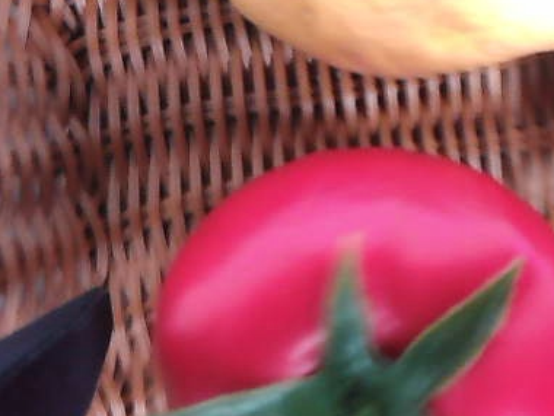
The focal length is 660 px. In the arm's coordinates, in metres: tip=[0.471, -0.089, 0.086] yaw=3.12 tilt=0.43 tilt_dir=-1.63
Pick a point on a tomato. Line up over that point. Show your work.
Tomato: pixel (385, 334)
Where the gripper would land: (364, 303)
Gap right in the picture ≈ 0.003 m
Gap up in the picture ≈ 0.000 m
Picture right, in the arm's axes = (cos(yaw), sin(yaw)) = (cos(3.12), sin(3.12)) = (-1.000, 0.022)
Picture up, in the arm's axes = (-sin(yaw), cos(yaw)) = (-0.022, -1.000)
Move = gap right × picture right + gap up × picture up = 0.003 × (-1.000, 0.022) + 0.000 × (-0.022, -1.000) = (-0.003, 0.000) m
Goal = tip + move = (0.471, -0.089) + (-0.003, 0.000) = (0.468, -0.089) m
Distance to move = √((-0.003)² + 0.000²) = 0.003 m
Lined up before the move (within 0.02 m)? 0.003 < 0.02, so yes
